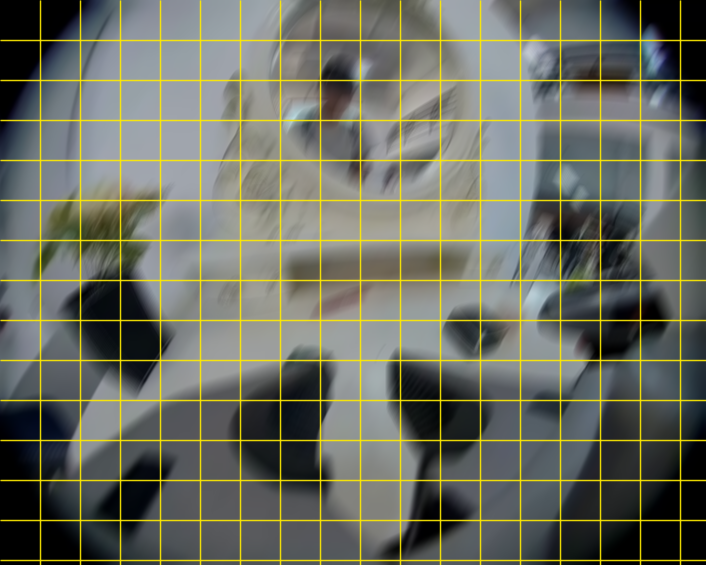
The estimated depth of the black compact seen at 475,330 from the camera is 0.188 meters.
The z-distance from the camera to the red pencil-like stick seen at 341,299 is 0.270 meters.
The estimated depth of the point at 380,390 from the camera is 0.144 meters.
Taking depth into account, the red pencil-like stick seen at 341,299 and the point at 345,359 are 0.110 meters apart.
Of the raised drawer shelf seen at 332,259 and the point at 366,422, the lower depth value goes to the point at 366,422.
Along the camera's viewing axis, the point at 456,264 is 0.382 meters out.
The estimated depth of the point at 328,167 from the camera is 0.280 meters.
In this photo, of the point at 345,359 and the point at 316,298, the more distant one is the point at 316,298.
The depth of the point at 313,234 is 0.288 meters.
